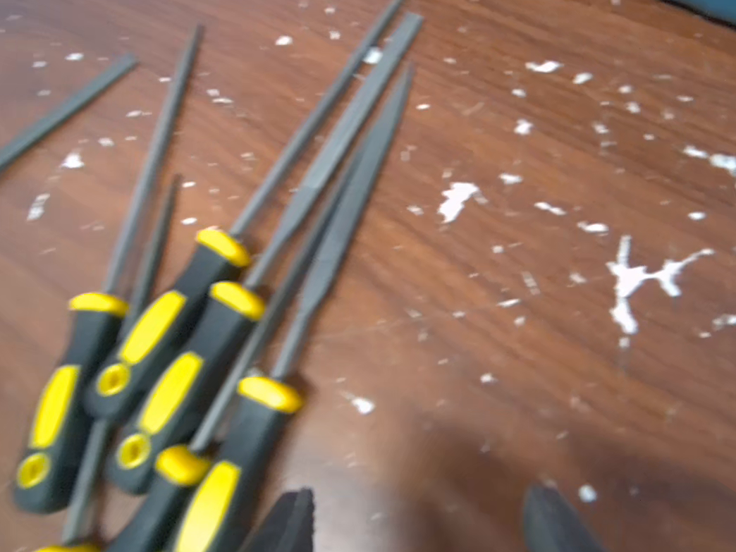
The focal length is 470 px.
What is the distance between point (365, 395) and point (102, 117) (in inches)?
6.60

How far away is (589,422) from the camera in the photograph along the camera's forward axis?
12.8 centimetres

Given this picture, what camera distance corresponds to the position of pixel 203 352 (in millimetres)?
150

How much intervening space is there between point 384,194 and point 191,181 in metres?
0.079

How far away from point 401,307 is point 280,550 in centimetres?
8.2

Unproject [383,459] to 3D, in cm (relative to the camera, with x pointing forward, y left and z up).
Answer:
(13.8, -0.5, -4.8)

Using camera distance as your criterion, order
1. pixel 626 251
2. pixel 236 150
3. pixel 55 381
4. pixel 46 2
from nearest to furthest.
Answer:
pixel 626 251
pixel 55 381
pixel 236 150
pixel 46 2

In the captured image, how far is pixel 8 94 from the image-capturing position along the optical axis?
23.3cm

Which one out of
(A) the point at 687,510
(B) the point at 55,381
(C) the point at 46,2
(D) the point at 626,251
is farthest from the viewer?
(C) the point at 46,2

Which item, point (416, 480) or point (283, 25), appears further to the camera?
point (283, 25)

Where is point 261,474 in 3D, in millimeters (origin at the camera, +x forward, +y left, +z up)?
(140, 30, -52)

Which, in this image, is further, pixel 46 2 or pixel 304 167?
pixel 46 2

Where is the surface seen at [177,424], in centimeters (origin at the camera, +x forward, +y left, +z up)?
(14.4, 5.5, -4.0)

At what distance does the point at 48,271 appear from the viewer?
192 mm

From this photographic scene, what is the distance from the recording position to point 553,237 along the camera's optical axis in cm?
14.5

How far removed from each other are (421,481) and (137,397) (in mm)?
90

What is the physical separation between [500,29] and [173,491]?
18.1 cm

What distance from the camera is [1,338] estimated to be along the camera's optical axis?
18.7 cm

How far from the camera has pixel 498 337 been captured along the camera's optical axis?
14.0 cm

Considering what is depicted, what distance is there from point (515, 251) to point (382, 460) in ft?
0.231

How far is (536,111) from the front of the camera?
0.524 feet

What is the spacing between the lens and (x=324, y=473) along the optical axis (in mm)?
141

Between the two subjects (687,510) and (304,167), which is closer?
(687,510)
